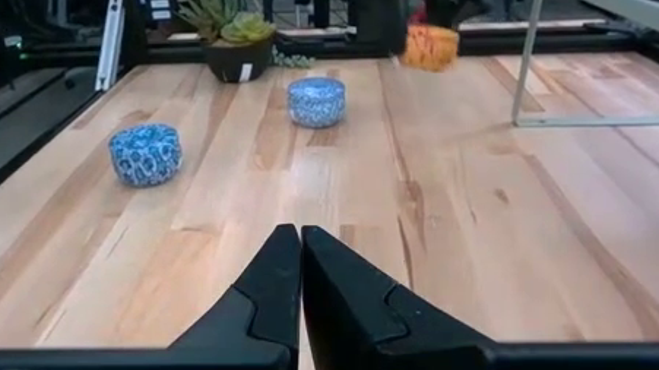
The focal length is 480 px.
Along the horizontal axis of the image, is the blue holder at (145, 149) left or right of the small green plant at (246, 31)?
Left.
The blue holder at (145, 149) is the goal; which way does the small green plant move relative to the camera: farther or closer?
Closer.
In this photo, would you say the small green plant is down or up from the blue holder at (145, 149)?
Up.
Is the width of the blue holder at (145, 149) shorter than 0.14 m?
Yes.
